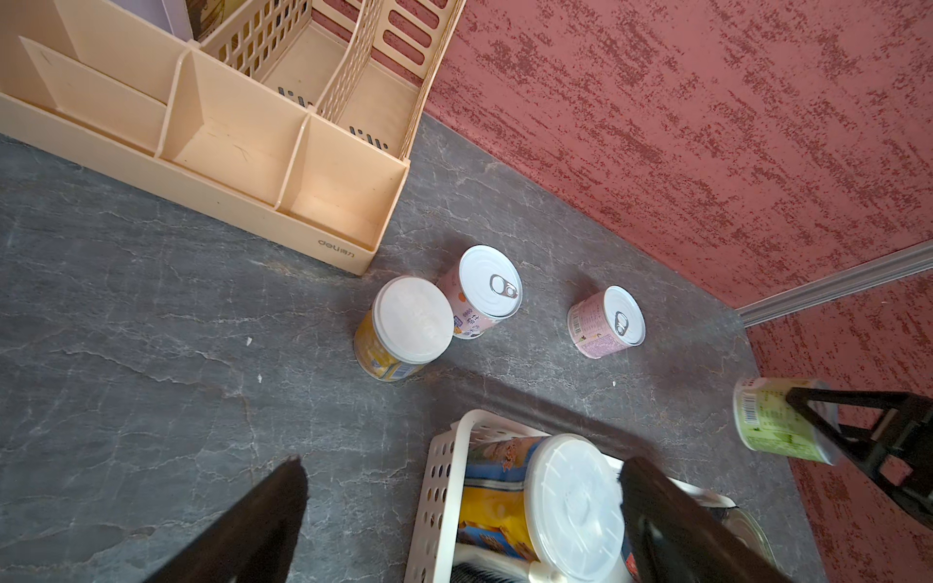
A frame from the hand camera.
<question>I want to know the distance between the gripper fingertips and the green-labelled pull-tab can at pixel [777, 423].</question>
<answer>0.388 m</answer>
<question>Sighting down the gripper, is the yellow-orange can at pixel [404, 328] within 0.04 m of that line? Reply YES or NO.</question>
<answer>NO</answer>
<question>Depth estimate for the yellow-orange can at pixel [404, 328], please.</question>
<answer>0.244 m</answer>
